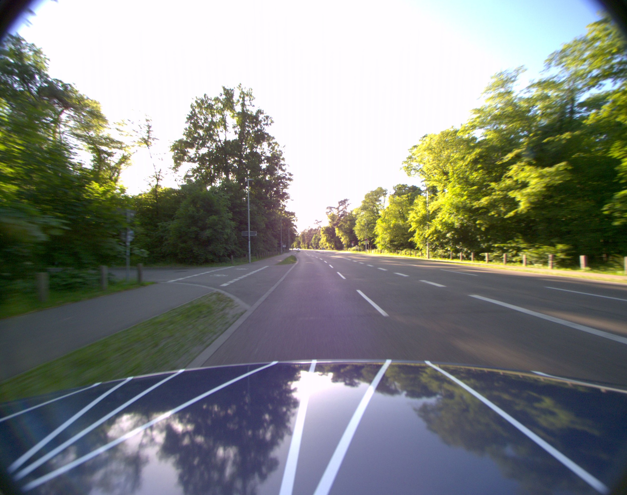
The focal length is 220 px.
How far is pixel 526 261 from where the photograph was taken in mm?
15418

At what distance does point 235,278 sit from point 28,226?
7.31 meters

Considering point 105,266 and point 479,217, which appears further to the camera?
point 479,217

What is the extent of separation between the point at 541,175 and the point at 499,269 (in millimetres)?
7233

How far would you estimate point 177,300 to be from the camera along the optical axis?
23.3 feet

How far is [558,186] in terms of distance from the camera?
16980 millimetres

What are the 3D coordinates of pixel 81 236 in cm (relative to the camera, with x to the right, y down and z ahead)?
(-834, -48, 787)

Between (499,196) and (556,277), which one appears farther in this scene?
(499,196)

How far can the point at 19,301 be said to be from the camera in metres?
5.99

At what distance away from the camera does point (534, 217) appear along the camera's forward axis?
17643 millimetres

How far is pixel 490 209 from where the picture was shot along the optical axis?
17.4m

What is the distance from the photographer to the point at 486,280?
9035 millimetres

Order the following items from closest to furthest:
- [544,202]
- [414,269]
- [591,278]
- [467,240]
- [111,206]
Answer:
[111,206] → [591,278] → [414,269] → [544,202] → [467,240]

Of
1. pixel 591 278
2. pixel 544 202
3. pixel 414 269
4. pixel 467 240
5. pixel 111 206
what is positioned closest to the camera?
pixel 111 206

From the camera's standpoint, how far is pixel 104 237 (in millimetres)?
8505

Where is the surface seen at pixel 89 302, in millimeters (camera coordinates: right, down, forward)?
(-6867, 1591, 6702)

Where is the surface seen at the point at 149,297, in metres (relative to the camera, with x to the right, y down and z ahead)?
(-5.51, 1.60, 7.33)

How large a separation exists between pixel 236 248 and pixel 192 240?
14.2ft

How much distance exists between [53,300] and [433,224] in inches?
1121

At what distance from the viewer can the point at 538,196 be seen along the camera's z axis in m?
13.3

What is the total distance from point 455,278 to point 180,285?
39.1 ft

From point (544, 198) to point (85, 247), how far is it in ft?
88.7

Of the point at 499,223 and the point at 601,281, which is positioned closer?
the point at 601,281
